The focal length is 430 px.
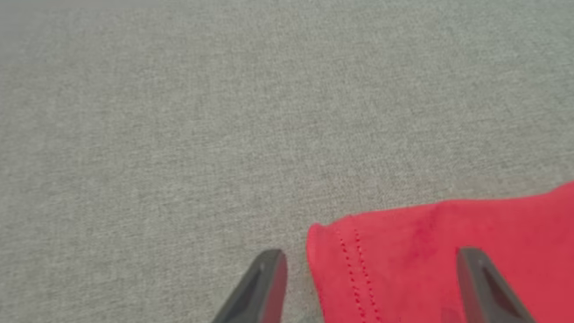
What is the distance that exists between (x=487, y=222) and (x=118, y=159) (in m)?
0.150

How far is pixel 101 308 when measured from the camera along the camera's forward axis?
0.515 feet

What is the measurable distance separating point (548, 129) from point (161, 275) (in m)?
0.166

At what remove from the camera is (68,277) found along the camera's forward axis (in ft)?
0.547

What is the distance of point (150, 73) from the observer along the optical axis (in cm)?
23.5

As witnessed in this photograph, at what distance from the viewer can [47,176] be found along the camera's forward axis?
0.200 m

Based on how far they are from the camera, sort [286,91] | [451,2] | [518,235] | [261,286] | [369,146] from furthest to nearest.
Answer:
1. [451,2]
2. [286,91]
3. [369,146]
4. [518,235]
5. [261,286]

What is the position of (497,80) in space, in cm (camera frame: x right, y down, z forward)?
(9.9, -3.9, 19.7)

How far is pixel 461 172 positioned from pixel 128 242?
12.9cm

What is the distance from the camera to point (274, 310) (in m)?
0.091

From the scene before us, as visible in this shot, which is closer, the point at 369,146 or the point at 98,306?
the point at 98,306

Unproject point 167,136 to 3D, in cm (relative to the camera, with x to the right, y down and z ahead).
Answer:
(-5.0, -1.0, 20.4)

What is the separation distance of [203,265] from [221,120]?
0.070m

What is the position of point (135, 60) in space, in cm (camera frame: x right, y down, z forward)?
(-7.5, -5.0, 24.5)

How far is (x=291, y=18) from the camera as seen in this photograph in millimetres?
254

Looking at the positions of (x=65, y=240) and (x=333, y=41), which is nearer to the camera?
(x=65, y=240)

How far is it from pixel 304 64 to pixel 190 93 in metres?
0.055

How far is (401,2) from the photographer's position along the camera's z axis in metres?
0.253

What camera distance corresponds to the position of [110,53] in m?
0.254

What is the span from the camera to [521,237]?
0.436 feet

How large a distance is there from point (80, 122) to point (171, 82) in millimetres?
43

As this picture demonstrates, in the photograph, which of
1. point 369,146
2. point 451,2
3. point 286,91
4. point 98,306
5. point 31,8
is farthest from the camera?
point 31,8

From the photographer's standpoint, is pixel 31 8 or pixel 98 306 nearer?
pixel 98 306
